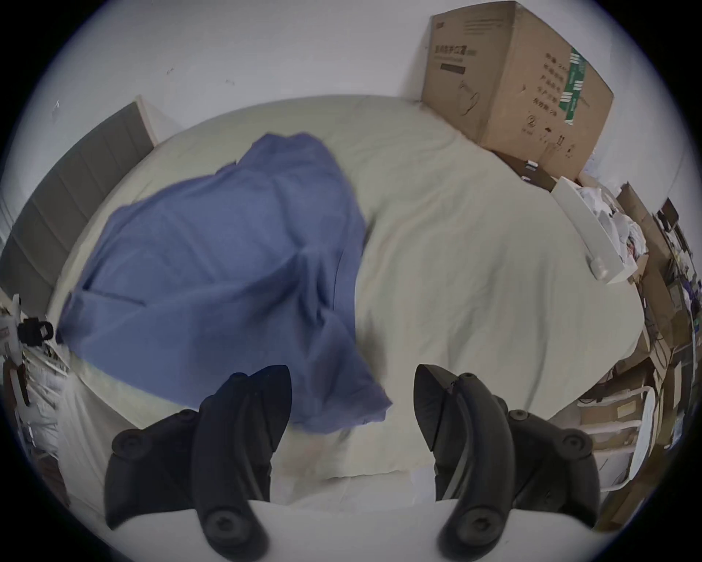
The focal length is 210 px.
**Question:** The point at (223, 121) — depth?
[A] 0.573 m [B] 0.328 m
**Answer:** A

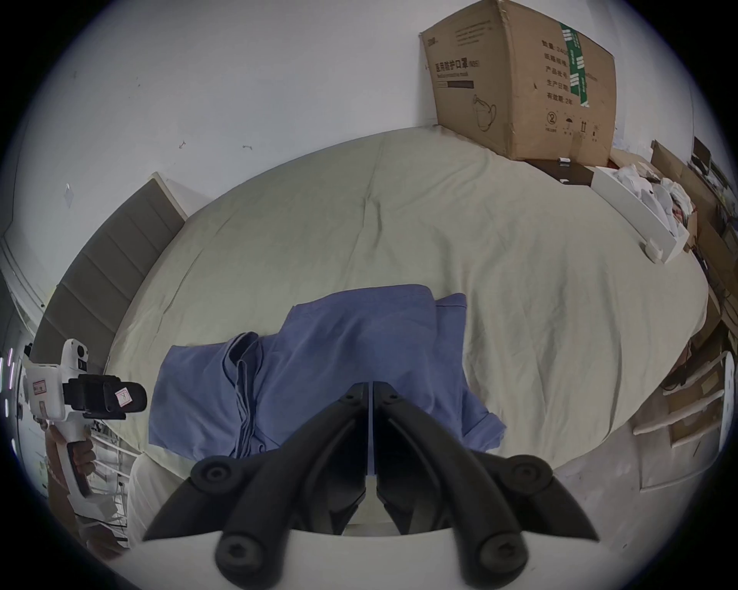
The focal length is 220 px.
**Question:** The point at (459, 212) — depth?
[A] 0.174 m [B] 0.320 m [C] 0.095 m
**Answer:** B

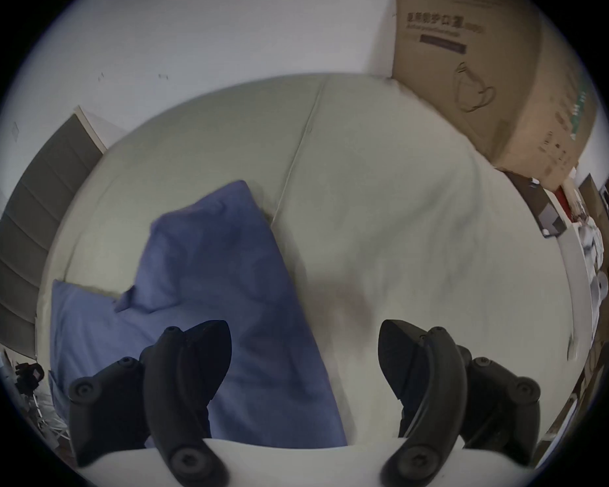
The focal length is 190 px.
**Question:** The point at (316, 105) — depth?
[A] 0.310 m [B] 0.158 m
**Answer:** A

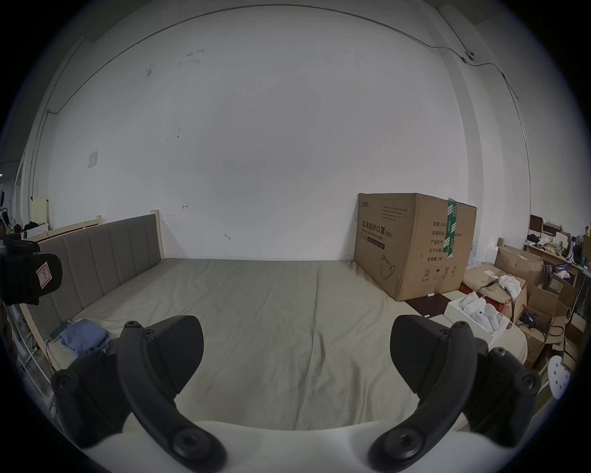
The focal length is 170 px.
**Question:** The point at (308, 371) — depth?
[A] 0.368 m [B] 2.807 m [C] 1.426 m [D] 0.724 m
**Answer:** A

